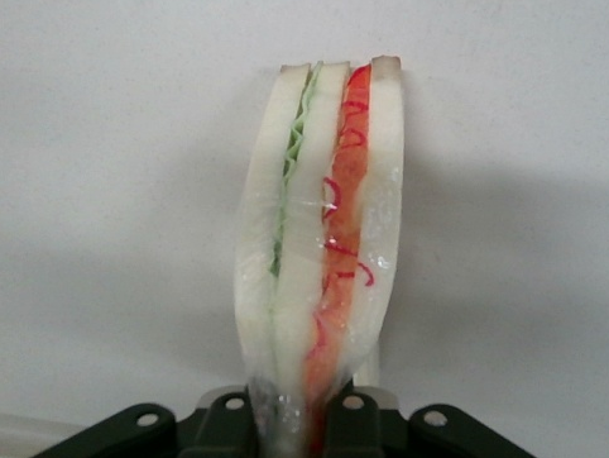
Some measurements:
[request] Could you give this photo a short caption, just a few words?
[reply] Wrapped sandwich held upright by a gripper
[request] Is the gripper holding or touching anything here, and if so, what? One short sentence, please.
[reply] It is holding a sandwich in clear plastic wrap between its black fingers.
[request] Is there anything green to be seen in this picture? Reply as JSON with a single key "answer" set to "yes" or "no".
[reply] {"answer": "yes"}
[request] Find the depth of point [571, 196].
[reply] 19.7cm
